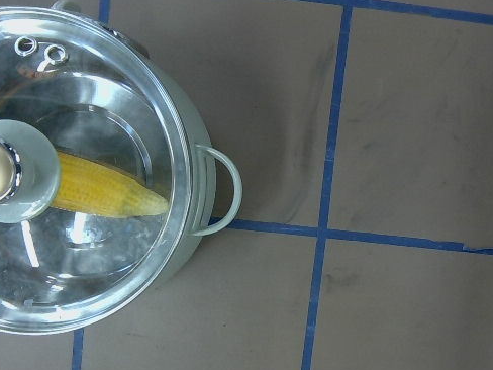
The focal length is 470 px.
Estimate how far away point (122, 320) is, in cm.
49.1
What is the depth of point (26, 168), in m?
0.300
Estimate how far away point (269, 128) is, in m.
0.480
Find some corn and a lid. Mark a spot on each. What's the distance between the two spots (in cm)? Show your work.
Corn: at (121, 186), depth: about 39.7 cm
Lid: at (81, 262), depth: about 41.4 cm
Offset in the image plane: about 7.8 cm
Depth offset = 41.4 - 39.7 = 1.7 cm
Total distance = sqrt(offset in the image plane^2 + depth offset^2) = sqrt(7.8^2 + 1.7^2) = 8.0 cm
